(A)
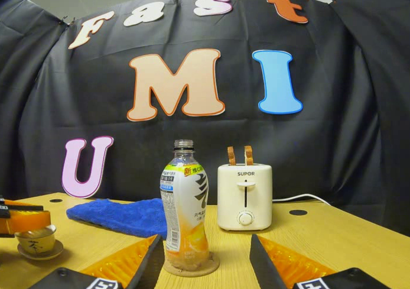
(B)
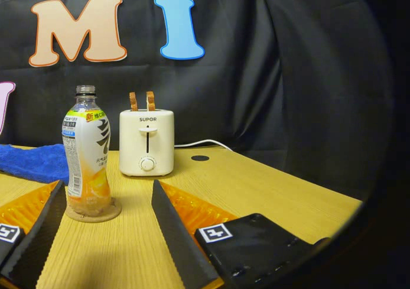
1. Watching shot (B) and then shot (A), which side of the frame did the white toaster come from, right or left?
left
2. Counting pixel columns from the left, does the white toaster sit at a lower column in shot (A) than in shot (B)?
no
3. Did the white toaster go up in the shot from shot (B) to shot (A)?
no
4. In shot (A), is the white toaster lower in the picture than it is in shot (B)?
yes
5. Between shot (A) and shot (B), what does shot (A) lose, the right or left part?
right
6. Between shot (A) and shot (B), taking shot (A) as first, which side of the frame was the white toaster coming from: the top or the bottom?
the bottom
